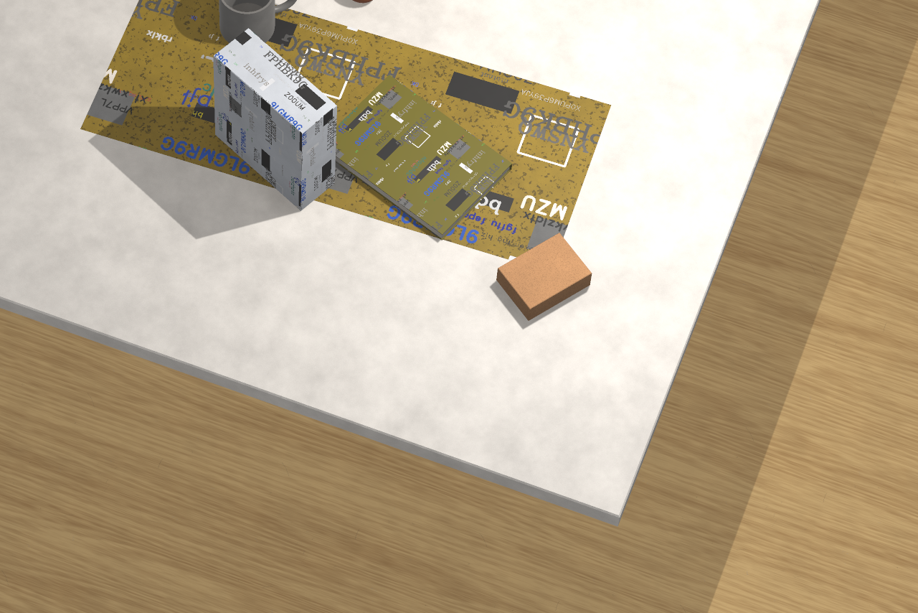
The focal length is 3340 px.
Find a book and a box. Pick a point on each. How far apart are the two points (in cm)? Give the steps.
Book: pixel (417, 157), depth ≈ 445.5 cm
Box: pixel (275, 119), depth ≈ 429.1 cm
Offset across the image ≈ 18.6 cm
Depth offset = 445.5 - 429.1 = 16.4 cm
Straight-line distance = √(offset across the image² + depth offset²) = √(18.6² + 16.4²) = 24.8 cm
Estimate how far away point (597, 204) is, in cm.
445.1
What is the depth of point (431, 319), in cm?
435.3
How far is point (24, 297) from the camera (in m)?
4.34
